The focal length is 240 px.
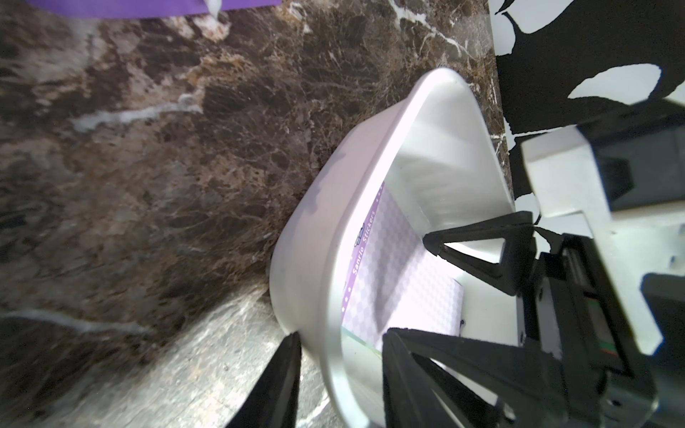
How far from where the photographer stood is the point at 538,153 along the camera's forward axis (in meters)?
0.10

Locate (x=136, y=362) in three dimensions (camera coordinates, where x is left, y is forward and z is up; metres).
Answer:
(0.075, 0.090, -0.055)

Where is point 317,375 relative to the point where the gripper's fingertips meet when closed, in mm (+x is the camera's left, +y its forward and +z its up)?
(11, 46, -42)

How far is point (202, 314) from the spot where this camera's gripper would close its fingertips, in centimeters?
6.0

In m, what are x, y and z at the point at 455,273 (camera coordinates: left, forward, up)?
(-0.124, 0.251, -0.065)

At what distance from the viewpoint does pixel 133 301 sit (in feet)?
0.30

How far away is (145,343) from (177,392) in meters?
0.02

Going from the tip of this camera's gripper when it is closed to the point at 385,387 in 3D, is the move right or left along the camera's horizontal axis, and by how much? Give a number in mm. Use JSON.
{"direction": "right", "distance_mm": 17}

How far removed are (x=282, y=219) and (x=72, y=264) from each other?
0.08 m

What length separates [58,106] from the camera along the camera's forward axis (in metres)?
0.08

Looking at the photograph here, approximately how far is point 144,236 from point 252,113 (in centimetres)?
7.1

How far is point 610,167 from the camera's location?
8.1 centimetres

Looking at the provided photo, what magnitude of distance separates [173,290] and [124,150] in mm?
55

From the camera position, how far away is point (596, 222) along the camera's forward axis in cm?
9.3

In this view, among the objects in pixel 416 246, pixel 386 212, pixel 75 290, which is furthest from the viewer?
pixel 416 246

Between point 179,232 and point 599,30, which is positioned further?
point 599,30

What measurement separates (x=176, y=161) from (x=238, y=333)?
0.08 m

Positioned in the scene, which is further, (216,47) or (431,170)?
(431,170)

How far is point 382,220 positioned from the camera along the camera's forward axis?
17.8cm

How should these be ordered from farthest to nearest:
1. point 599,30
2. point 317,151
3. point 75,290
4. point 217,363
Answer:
point 599,30, point 317,151, point 217,363, point 75,290

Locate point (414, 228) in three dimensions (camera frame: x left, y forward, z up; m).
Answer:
(-0.066, 0.205, -0.017)

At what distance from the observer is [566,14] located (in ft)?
1.24

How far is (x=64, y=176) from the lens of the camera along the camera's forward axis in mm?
80

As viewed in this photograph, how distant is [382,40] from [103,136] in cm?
19.5

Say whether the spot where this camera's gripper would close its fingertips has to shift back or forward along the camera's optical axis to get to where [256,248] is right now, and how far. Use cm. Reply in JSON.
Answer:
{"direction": "forward", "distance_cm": 2.7}

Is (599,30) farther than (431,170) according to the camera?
Yes

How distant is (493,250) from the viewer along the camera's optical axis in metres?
0.20
